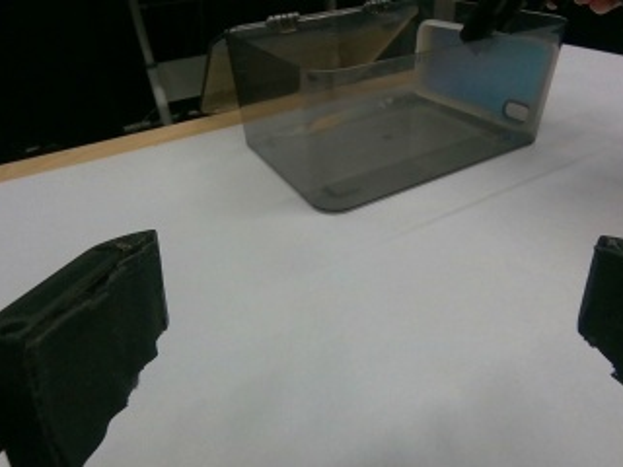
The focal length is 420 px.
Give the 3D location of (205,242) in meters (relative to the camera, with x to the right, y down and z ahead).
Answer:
(-0.070, 0.006, 0.283)

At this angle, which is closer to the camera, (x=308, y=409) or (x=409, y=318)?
(x=308, y=409)

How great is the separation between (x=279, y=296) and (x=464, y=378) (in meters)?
0.105

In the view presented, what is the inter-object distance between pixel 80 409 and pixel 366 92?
23.1cm

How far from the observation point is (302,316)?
8.81 inches

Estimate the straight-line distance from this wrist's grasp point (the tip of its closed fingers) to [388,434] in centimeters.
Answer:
9.4

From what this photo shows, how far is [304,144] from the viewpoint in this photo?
0.909 ft

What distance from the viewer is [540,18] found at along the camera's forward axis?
33.1cm

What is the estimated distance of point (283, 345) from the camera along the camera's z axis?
0.687 ft

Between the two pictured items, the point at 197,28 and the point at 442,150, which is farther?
the point at 197,28

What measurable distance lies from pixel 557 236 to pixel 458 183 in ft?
0.276

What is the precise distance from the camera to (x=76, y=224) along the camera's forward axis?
31.2 centimetres

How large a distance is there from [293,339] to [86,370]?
15.1cm

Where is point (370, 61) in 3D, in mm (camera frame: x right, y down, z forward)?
(63, -183, 445)

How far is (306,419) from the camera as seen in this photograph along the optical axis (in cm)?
17.7

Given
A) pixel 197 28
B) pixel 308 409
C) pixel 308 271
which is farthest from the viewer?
pixel 197 28

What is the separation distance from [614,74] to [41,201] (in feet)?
2.050

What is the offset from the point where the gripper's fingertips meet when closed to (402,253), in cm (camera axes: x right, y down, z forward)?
(4.0, 0.5, 14.5)

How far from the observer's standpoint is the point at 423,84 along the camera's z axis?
0.272m

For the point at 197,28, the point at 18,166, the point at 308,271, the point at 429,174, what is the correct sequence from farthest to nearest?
1. the point at 197,28
2. the point at 18,166
3. the point at 429,174
4. the point at 308,271

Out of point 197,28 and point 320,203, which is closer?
point 320,203

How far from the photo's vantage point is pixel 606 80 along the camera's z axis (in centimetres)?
47.9

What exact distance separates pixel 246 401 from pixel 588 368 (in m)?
0.155

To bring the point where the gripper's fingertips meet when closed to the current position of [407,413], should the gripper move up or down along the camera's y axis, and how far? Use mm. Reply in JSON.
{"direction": "down", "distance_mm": 68}

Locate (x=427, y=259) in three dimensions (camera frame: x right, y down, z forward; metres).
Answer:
(0.070, 0.016, 0.252)

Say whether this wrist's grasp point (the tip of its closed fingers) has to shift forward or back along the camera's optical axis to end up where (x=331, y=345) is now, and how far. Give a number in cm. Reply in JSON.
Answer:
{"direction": "forward", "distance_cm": 9.4}

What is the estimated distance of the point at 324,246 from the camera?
0.270 meters
